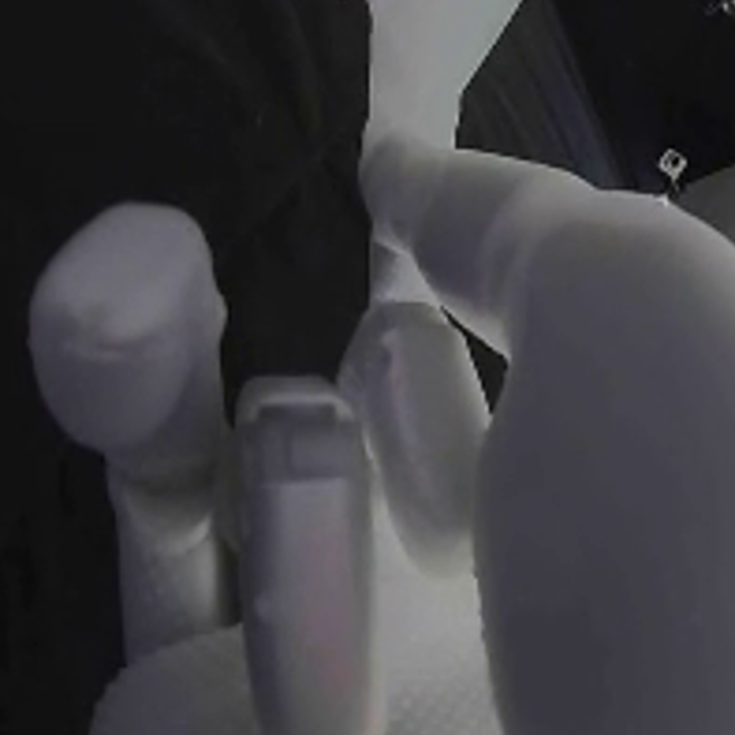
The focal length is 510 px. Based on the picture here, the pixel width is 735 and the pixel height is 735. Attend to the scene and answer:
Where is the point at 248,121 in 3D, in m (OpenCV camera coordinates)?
(-0.203, -0.310, 0.775)

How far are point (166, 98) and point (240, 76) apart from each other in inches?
5.97

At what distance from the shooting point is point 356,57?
3.266 feet

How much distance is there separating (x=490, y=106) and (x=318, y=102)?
78.5 cm

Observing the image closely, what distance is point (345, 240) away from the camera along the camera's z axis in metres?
0.909

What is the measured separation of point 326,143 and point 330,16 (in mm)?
251

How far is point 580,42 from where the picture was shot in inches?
96.47

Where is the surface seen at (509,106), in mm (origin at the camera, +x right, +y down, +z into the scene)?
(465, -725, 1581)

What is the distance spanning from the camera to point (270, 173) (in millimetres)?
798

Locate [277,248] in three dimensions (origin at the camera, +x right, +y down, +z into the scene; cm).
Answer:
(-14.5, -14.8, 79.3)

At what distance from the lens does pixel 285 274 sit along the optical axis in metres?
0.800

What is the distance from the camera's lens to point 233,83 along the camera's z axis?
761 millimetres

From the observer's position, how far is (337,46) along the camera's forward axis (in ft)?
3.160

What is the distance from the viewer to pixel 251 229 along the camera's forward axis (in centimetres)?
76.1

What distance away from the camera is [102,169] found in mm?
593
